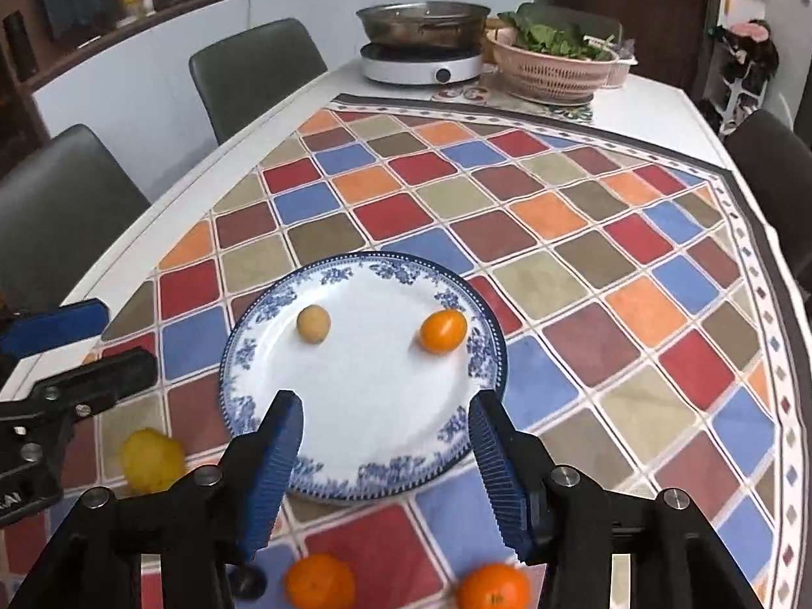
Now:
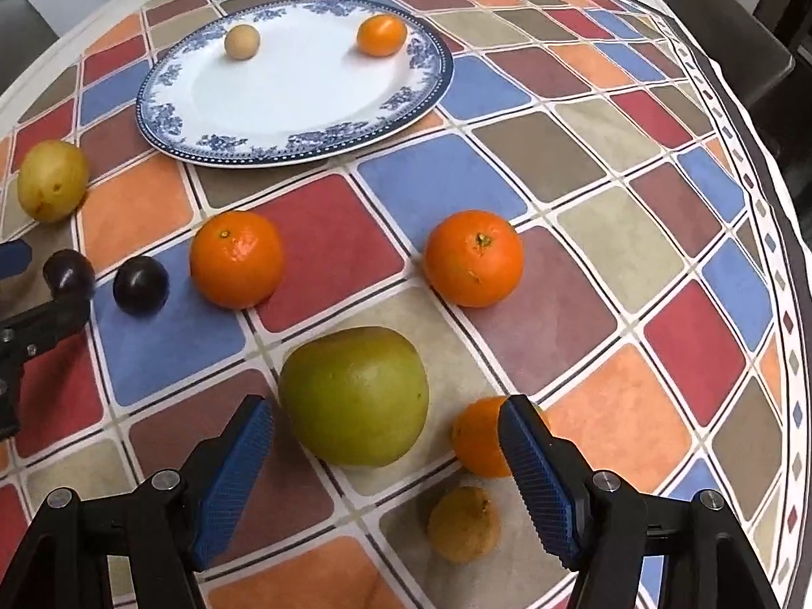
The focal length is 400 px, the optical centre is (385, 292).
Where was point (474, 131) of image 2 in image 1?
hidden
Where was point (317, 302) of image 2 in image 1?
out of view
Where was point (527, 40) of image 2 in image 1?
[585, 293]
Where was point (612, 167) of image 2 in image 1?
[641, 461]
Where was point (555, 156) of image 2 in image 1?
[588, 464]
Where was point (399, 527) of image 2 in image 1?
out of view
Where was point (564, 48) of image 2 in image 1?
[621, 293]
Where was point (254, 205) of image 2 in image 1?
[331, 524]
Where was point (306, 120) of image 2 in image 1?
[373, 442]
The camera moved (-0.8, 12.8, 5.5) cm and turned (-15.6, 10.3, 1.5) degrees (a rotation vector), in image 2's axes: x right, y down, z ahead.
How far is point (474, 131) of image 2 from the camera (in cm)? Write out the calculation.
Match in image 1: hidden, so can't triangulate
Depth ≈ 22.1 cm
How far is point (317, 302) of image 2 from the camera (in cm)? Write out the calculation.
Match in image 1: out of view, so can't triangulate
Depth ≈ 16.7 cm
